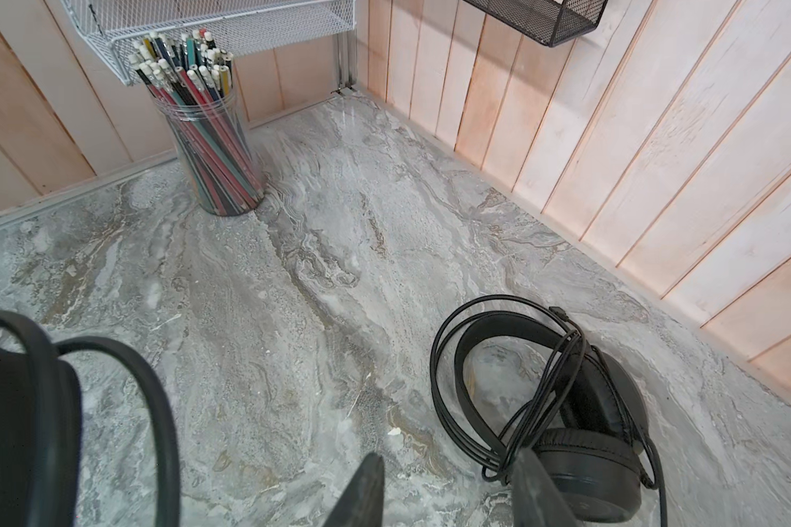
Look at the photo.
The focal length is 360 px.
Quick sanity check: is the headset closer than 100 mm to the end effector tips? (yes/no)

No

